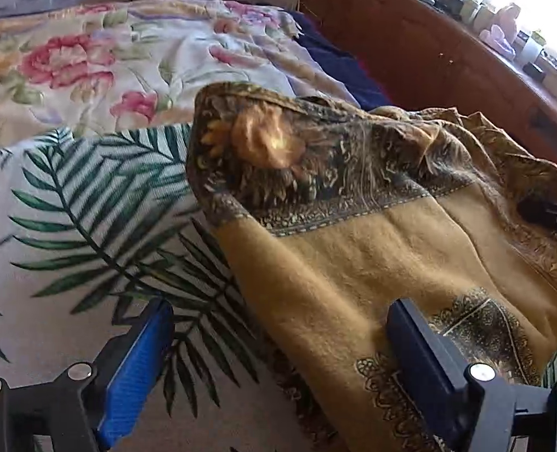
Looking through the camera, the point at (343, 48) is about 1.56 m away.
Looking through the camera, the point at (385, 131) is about 0.16 m away.
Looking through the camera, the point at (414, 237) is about 0.14 m away.
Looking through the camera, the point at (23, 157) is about 0.14 m away.
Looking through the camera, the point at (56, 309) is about 0.11 m away.
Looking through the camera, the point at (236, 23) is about 0.89 m away.
